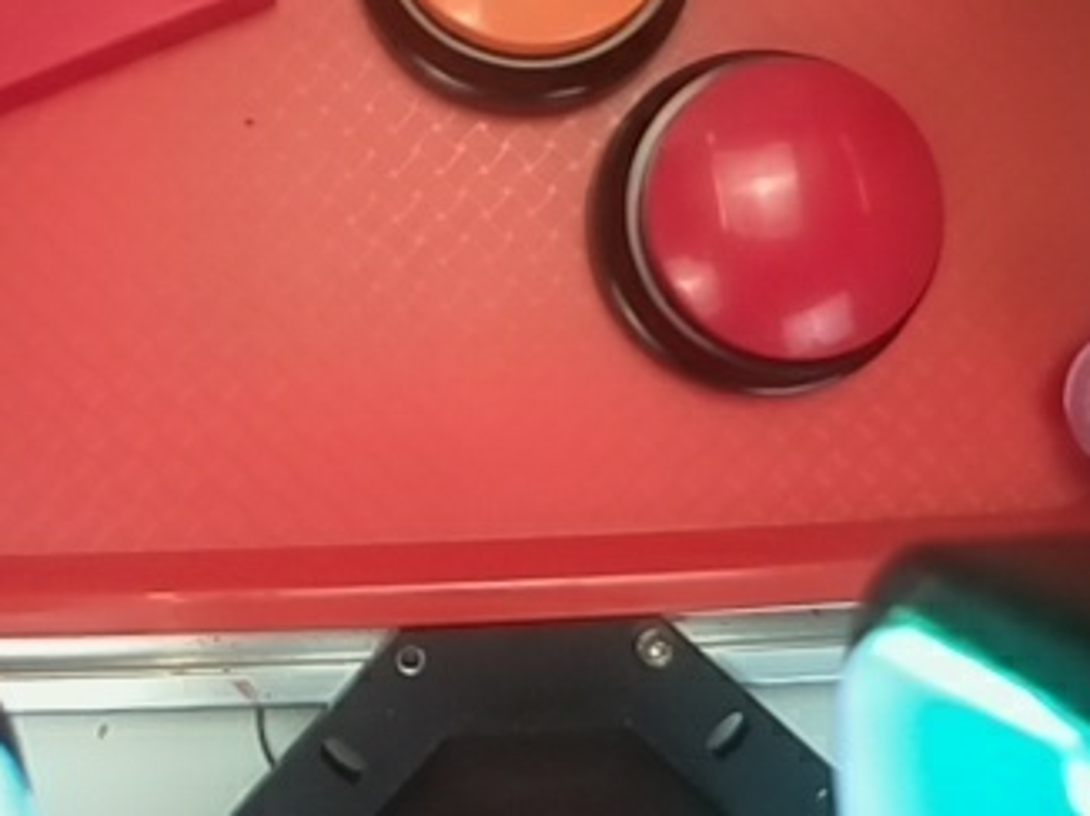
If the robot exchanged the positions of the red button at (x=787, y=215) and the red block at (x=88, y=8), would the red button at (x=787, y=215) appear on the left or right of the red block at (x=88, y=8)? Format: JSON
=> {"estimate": "left"}
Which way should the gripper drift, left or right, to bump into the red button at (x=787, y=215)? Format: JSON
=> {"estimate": "right"}
